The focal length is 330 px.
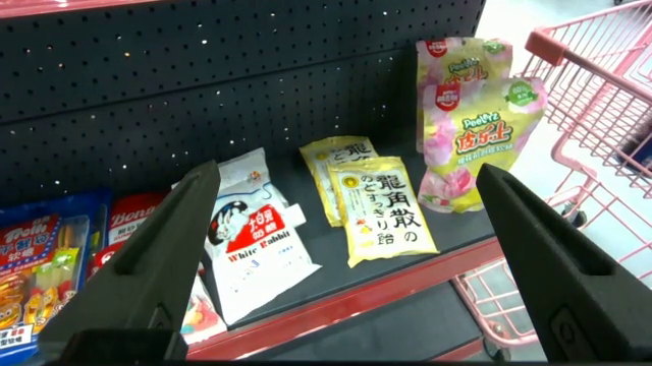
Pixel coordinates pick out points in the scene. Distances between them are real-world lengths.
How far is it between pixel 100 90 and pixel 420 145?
1.621ft

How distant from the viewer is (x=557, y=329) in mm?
85

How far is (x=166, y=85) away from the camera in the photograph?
0.458 m

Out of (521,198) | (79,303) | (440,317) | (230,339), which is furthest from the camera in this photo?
(440,317)

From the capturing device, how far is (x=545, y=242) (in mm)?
89

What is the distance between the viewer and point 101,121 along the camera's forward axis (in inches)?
18.08

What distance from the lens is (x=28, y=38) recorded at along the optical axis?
0.371 meters

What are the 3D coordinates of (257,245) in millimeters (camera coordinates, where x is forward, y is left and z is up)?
(447, 92, -77)

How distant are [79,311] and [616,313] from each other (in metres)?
0.111

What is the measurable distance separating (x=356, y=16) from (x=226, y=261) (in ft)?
1.281

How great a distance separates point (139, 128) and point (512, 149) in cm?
53.9

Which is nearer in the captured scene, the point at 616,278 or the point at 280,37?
the point at 616,278

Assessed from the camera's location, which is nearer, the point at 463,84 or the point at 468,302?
the point at 463,84

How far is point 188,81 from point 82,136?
167mm

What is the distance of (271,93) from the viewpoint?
52.3 cm

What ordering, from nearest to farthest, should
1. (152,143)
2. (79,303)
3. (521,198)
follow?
(79,303)
(521,198)
(152,143)

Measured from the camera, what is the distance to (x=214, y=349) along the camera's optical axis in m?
0.403

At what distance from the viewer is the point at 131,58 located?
0.421m

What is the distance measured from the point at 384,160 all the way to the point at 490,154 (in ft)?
0.543

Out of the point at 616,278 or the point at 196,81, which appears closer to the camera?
the point at 616,278

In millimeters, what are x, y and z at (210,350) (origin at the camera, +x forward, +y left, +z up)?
(402, 139, -196)

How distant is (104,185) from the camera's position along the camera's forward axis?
526mm

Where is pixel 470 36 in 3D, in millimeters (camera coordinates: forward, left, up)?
(581, -251, 265)
